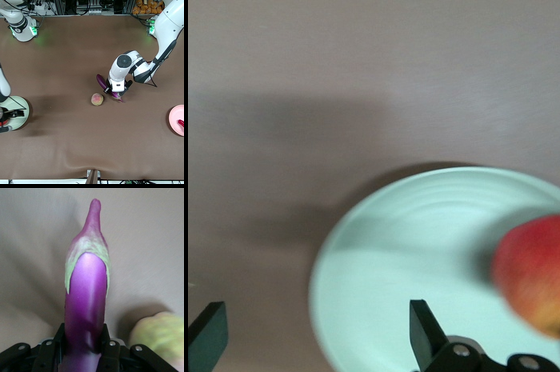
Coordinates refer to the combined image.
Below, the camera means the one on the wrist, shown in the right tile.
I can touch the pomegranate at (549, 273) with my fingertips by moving 13.7 centimeters right, 1.0 centimeters up and 2.0 centimeters forward.
